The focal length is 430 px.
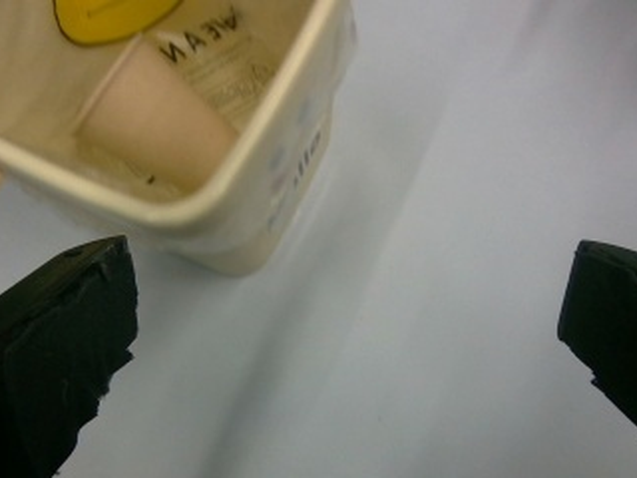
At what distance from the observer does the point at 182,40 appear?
0.28 meters

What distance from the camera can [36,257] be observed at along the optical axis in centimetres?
30.4

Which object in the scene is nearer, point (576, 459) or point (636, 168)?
point (576, 459)

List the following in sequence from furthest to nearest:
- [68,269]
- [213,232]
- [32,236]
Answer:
[32,236], [213,232], [68,269]

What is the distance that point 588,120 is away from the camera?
32.1cm

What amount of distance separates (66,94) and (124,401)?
19.6cm

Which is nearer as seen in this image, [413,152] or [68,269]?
[68,269]

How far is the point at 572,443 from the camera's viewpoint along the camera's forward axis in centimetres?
26.4

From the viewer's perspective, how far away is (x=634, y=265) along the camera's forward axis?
0.08m

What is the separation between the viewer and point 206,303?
0.958 ft

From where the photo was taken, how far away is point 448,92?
0.33m

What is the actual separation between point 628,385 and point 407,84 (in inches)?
11.59

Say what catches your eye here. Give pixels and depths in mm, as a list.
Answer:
- paper cup (156,120): 238 mm

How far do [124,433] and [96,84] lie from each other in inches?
8.81

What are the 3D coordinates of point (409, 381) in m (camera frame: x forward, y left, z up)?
(0.276, -0.057, -0.091)

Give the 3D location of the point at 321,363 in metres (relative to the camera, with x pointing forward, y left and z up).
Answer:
(0.280, -0.002, -0.081)

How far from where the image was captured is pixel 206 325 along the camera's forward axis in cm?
28.8

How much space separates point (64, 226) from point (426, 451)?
11.46 inches
